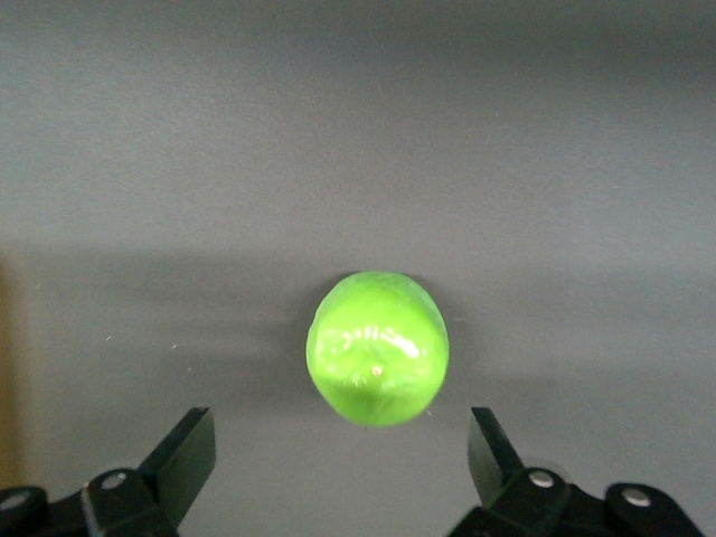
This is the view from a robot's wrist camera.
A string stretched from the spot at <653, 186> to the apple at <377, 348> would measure 19 centimetres.
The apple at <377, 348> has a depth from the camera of 20 centimetres.
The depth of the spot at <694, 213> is 25 centimetres.
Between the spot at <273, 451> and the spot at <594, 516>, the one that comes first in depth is the spot at <594, 516>.
